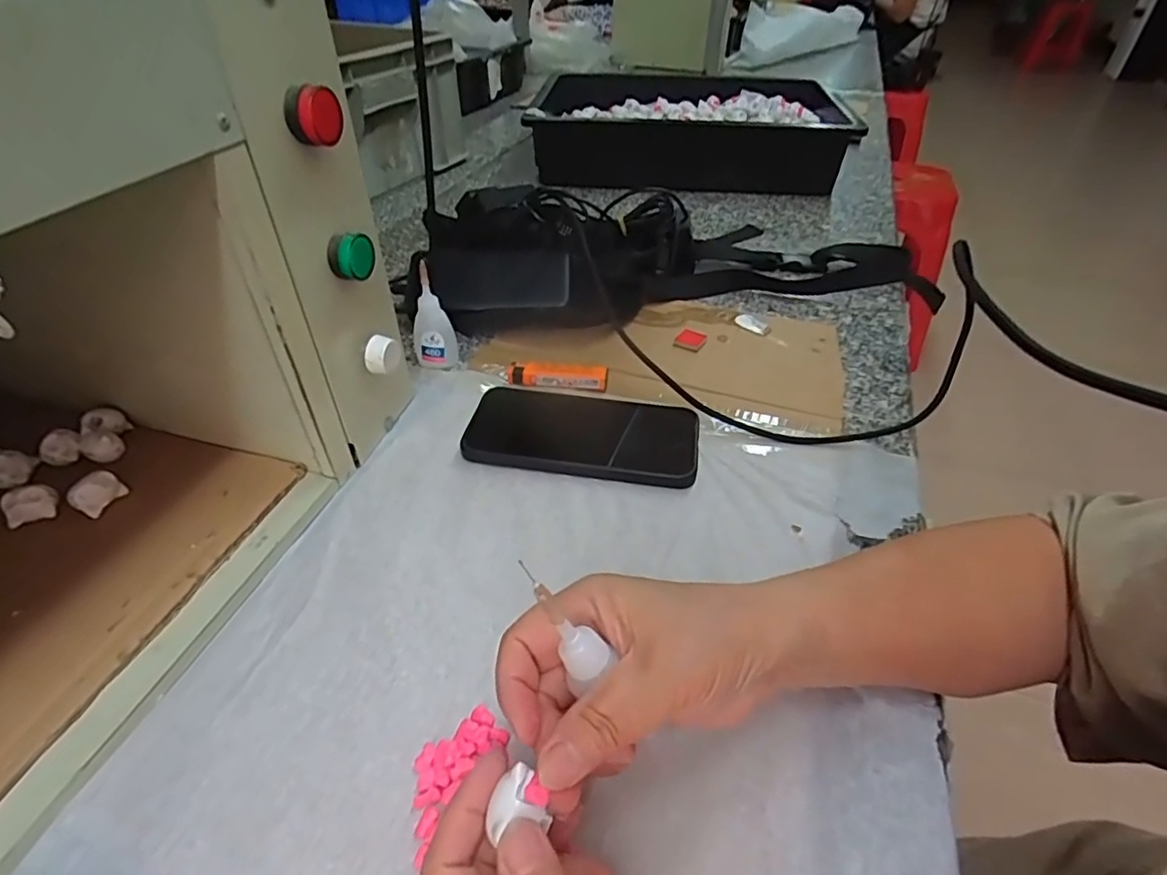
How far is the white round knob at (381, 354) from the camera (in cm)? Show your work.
Edge pixels: (380, 334), (380, 375)
Actual size across the view ≈ 2.7 cm
Apparent size = 375 − 334 = 41 px
Focal length ≈ 600 px
Depth = focal length × actual size / apparent size = 600 × 2.7 / 41 = 39.5 cm
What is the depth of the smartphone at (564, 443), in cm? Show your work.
Edge pixels: (468, 424), (697, 452)
Actual size across the view ≈ 16.8 cm
Apparent size = √((697 − 468)² + (452 − 424)²) = 231 px
Depth = focal length × actual size / apparent size = 600 × 16.8 / 231 = 43.6 cm
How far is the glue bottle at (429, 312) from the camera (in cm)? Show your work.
Edge pixels: (421, 258), (447, 369)
Actual size across the view ≈ 9.4 cm
Apparent size = √((447 − 421)² + (369 − 258)²) = 114 px
Depth = focal length × actual size / apparent size = 600 × 9.4 / 114 = 49.5 cm
